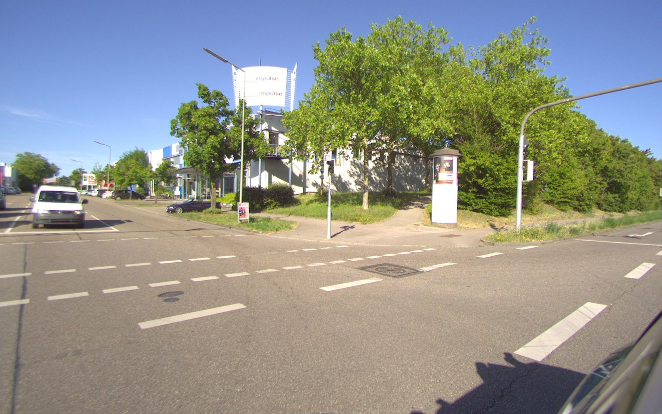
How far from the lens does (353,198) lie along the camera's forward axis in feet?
95.9

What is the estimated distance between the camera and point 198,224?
19.3 meters

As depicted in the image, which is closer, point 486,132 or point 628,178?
point 486,132

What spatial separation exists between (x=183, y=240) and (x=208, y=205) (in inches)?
695

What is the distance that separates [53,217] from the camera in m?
13.7

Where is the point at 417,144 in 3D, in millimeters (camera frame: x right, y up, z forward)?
(8274, 5190, 31227)

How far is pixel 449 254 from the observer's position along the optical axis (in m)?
10.2

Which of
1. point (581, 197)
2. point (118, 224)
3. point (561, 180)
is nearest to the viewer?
point (118, 224)

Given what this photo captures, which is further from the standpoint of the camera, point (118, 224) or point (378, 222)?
point (378, 222)

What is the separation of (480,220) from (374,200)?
35.5 feet

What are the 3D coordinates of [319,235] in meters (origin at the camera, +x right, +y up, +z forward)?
(-0.33, -1.32, 14.67)

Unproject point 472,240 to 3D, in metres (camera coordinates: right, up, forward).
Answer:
(5.82, -1.43, 13.62)

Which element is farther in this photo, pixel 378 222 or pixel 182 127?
pixel 182 127

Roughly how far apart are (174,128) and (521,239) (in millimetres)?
23743

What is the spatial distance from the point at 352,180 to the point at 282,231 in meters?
32.4

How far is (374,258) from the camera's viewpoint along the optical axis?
9.31 meters

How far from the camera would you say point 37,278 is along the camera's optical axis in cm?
633

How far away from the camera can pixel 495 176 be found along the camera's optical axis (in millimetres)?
23250

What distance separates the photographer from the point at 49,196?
15.7 m

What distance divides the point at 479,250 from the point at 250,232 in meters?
9.74

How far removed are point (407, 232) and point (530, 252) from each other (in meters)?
5.90

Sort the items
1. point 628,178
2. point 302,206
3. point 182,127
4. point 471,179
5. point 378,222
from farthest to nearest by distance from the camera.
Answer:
point 628,178 > point 302,206 > point 182,127 > point 471,179 > point 378,222

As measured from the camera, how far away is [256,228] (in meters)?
16.1
